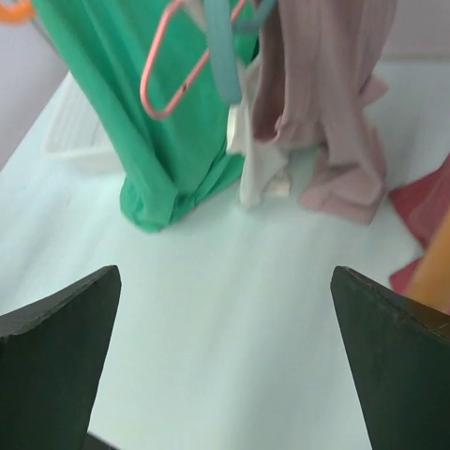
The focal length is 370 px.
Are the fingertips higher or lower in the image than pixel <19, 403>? higher
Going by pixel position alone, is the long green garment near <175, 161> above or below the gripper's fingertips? above
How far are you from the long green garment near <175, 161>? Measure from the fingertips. approximately 33.0 cm
